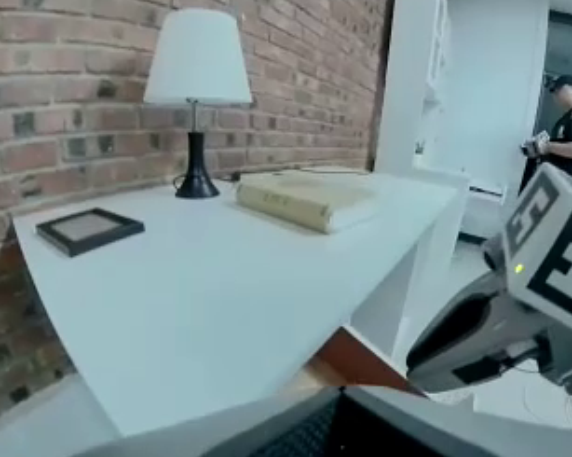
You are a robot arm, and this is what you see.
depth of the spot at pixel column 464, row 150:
2.2 meters.
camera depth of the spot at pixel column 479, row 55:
2.0 meters.
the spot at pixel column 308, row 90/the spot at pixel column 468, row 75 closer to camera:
The spot at pixel column 308, row 90.
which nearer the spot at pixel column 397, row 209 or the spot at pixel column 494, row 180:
The spot at pixel column 397, row 209.
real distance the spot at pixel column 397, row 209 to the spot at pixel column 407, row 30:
1.4 meters.
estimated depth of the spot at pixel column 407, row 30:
1.4 meters.
